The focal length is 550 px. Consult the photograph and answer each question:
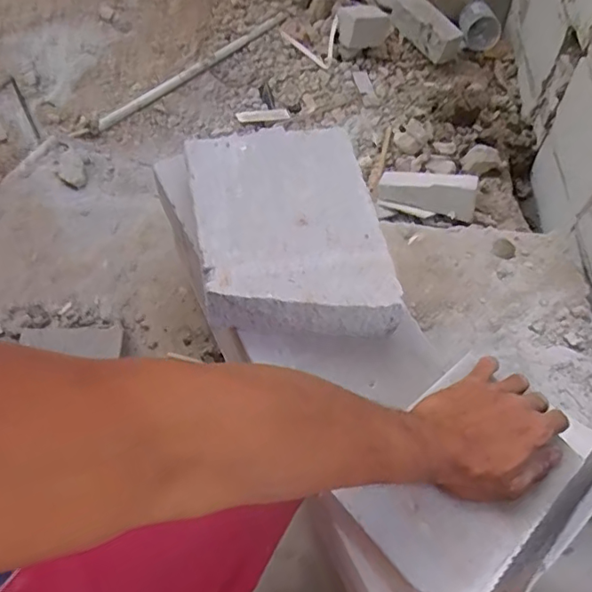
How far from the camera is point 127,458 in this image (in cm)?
22.5

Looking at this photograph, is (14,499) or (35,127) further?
(35,127)

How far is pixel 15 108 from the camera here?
104.6 cm

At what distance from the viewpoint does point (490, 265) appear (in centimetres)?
98.9

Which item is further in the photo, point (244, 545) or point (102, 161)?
point (102, 161)

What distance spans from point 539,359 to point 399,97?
72.9 centimetres

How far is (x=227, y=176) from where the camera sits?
60.9 cm

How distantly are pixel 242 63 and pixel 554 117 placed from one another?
707 millimetres

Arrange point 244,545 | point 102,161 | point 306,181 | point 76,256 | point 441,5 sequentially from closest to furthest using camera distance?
point 244,545 < point 306,181 < point 76,256 < point 102,161 < point 441,5

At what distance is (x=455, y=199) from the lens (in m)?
1.10

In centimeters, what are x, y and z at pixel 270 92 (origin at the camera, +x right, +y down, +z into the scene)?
(-5.8, -46.4, 125.5)

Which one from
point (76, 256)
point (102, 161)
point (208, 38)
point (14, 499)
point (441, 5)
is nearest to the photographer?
point (14, 499)

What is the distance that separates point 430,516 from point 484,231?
70.4cm

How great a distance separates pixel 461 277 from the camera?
978mm

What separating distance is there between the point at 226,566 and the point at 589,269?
934mm

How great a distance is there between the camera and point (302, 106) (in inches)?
49.76

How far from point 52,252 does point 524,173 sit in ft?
3.51

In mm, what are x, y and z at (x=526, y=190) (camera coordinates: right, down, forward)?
(553, -253, 1318)

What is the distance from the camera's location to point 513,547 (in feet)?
1.48

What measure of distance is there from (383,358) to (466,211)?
61.1 centimetres

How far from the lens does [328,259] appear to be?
0.57 m

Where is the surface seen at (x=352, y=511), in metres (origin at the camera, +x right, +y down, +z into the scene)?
(0.047, 0.179, 0.456)

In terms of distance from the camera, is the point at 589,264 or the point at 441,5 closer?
the point at 589,264
